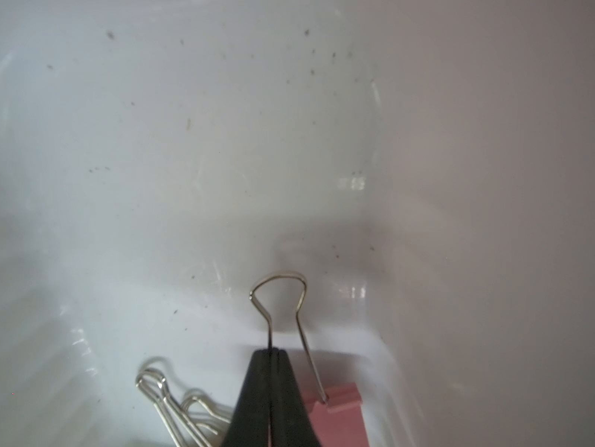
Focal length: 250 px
please estimate depth for pixel (336, 155)
Answer in cm.
roughly 7.8 cm

Range to pixel (353, 15)? Answer in cm.
roughly 6.5 cm

How far away from the viewer does pixel (318, 170) sit? Answer in cm.
roughly 7.9 cm

How far away from the viewer does pixel (176, 366) sit? Answer in cm.
roughly 11.1 cm

Find the depth of pixel (200, 310). Answer in cm.
roughly 10.0 cm

Tell me the distance from the viewpoint to pixel (288, 296). Answer in cm.
roughly 9.8 cm

